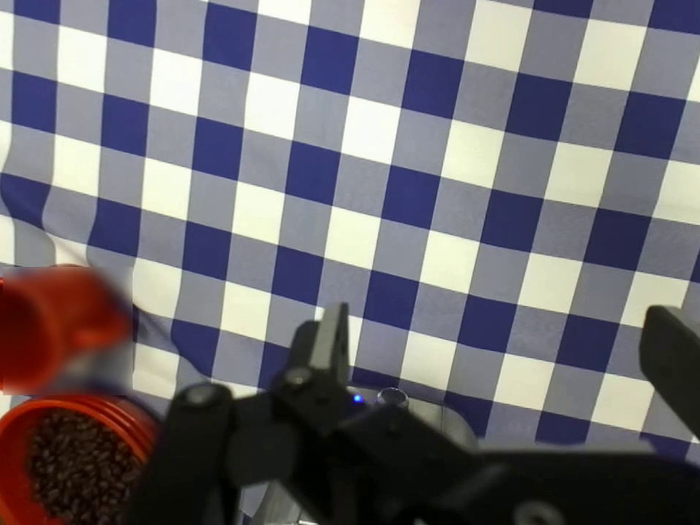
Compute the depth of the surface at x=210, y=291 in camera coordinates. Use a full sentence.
In this image, the depth of the surface at x=210, y=291 is roughly 18.4 inches.

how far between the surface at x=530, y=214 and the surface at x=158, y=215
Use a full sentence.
The segment joining the surface at x=530, y=214 and the surface at x=158, y=215 has a length of 12.0 inches.

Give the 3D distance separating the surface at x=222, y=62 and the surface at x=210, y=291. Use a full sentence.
In the real scene, the surface at x=222, y=62 and the surface at x=210, y=291 are separated by 7.3 inches, point to point.

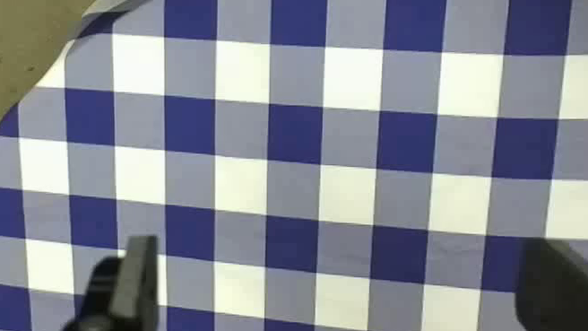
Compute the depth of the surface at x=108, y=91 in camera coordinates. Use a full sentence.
In this image, the depth of the surface at x=108, y=91 is roughly 19.7 inches.

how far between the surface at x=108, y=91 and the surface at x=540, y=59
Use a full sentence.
The segment joining the surface at x=108, y=91 and the surface at x=540, y=59 has a length of 12.2 inches.

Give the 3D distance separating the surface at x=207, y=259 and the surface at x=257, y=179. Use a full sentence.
In the real scene, the surface at x=207, y=259 and the surface at x=257, y=179 are separated by 3.1 inches, point to point.

